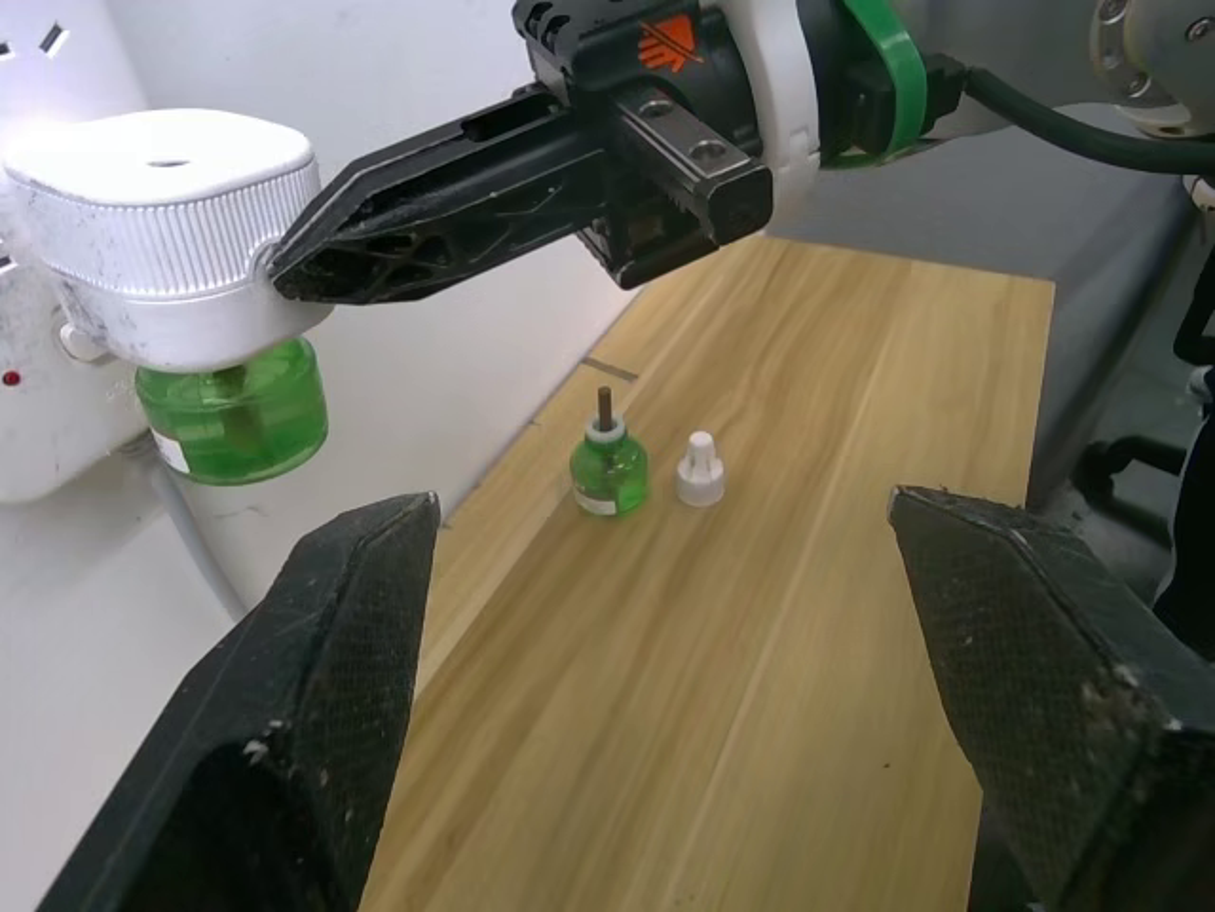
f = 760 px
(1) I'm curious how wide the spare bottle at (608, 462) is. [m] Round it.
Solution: I'd estimate 0.04 metres.
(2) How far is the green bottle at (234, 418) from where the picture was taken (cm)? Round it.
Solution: I'd estimate 18 centimetres.
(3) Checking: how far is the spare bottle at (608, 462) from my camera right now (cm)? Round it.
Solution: Looks like 40 centimetres.
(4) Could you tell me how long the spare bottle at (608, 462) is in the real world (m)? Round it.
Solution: around 0.07 metres
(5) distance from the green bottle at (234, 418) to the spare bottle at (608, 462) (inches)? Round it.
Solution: Somewhere around 9 inches.
